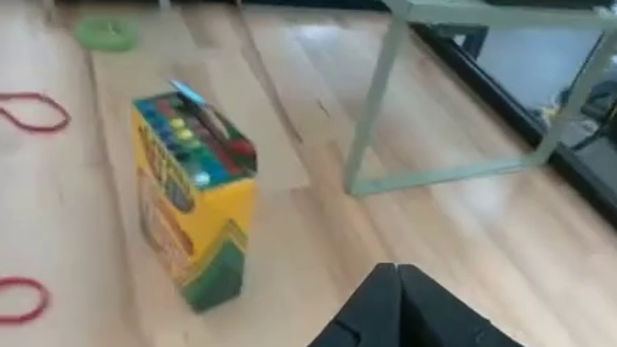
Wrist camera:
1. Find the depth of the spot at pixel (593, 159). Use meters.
Roughly 2.075 m.
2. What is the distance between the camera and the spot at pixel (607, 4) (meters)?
Roughly 0.327 m.
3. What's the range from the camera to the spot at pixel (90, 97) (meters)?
Roughly 0.390 m.
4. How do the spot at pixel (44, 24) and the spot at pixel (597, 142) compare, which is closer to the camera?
The spot at pixel (44, 24).
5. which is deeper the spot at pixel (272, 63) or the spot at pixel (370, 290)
The spot at pixel (272, 63).
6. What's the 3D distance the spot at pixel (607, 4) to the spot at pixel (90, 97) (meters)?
Roughly 0.403 m.
